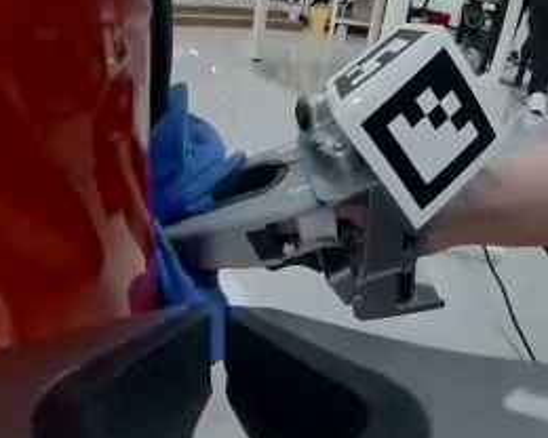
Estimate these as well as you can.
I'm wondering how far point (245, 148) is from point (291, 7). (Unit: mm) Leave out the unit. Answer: 3334
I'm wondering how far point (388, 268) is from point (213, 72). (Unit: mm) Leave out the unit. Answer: 1394
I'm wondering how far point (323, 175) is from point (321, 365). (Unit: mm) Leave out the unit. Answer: 106
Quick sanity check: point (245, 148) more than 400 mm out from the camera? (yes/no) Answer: yes
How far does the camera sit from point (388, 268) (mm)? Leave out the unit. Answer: 172
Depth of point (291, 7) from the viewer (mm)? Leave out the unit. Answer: 3226
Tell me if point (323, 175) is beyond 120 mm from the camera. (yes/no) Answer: yes
